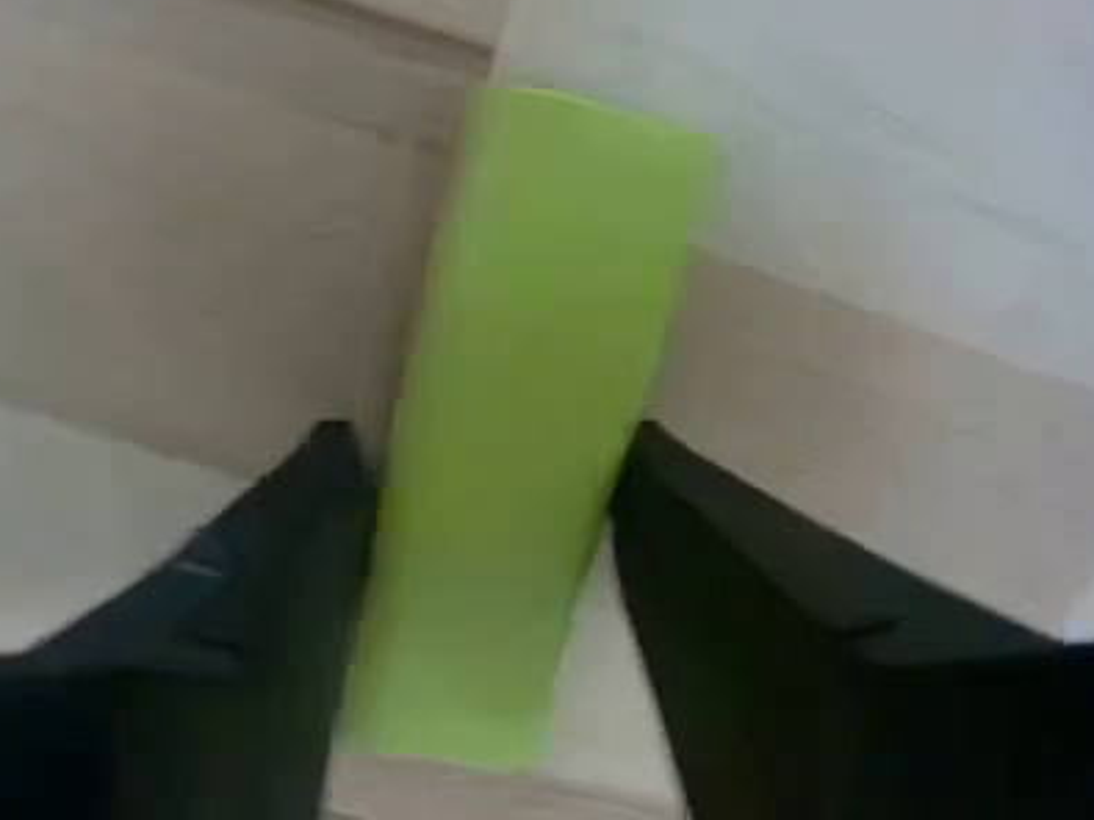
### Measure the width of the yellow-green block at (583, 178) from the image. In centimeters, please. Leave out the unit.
2.3

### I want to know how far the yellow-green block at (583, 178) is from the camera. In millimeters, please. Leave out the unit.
83

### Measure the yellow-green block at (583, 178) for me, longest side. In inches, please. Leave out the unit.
2.7

